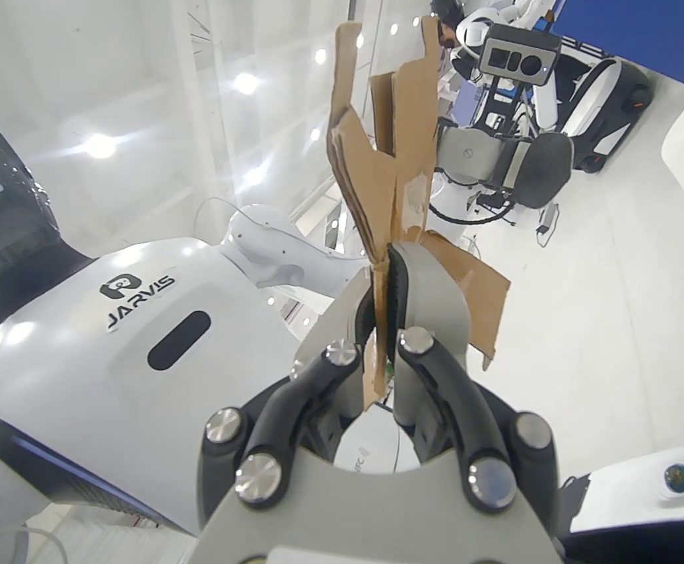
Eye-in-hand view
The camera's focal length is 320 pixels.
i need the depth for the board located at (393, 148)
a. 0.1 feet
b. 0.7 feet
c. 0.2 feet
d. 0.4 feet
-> d. 0.4 feet
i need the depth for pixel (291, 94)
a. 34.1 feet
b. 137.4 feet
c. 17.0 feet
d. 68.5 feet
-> c. 17.0 feet
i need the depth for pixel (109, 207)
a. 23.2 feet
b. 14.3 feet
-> b. 14.3 feet
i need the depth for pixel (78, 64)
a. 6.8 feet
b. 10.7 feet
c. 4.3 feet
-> b. 10.7 feet
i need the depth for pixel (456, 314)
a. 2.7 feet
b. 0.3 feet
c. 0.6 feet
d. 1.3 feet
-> b. 0.3 feet
